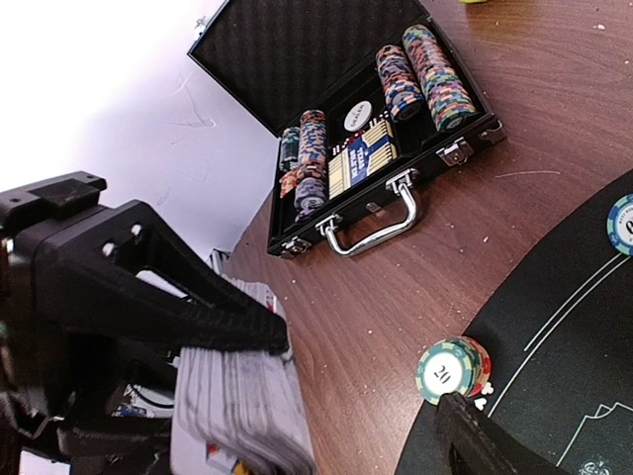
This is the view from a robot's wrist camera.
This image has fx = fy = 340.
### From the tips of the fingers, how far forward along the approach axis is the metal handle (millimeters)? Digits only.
257

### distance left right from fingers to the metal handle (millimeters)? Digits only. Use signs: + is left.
-6

